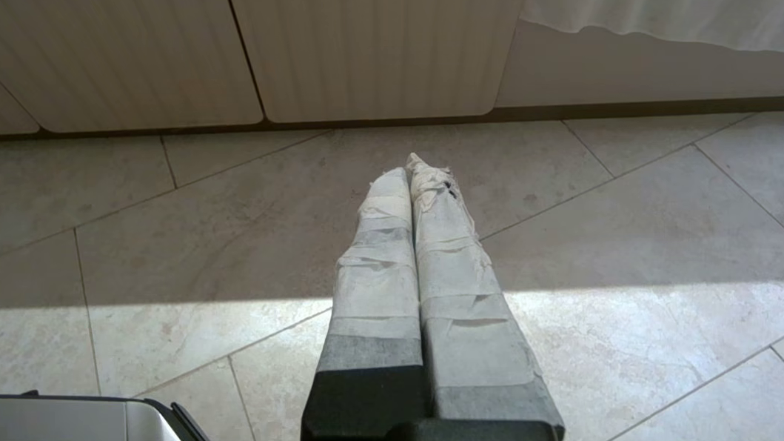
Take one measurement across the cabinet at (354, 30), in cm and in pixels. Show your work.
Physical size ≈ 41.7 cm
Edge pixels: (241, 30), (515, 30)
Apparent size = 515 − 241 = 274 px
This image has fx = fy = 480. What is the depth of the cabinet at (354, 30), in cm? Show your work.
Depth = focal length × physical size / apparent size = 480 × 41.7 / 274 = 73.1 cm
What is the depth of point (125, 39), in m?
0.727
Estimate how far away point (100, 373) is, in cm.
71.2
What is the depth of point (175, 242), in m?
0.826
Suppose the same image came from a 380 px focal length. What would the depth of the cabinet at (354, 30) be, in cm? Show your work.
Depth = focal length × physical size / apparent size = 380 × 41.7 / 274 = 57.8 cm
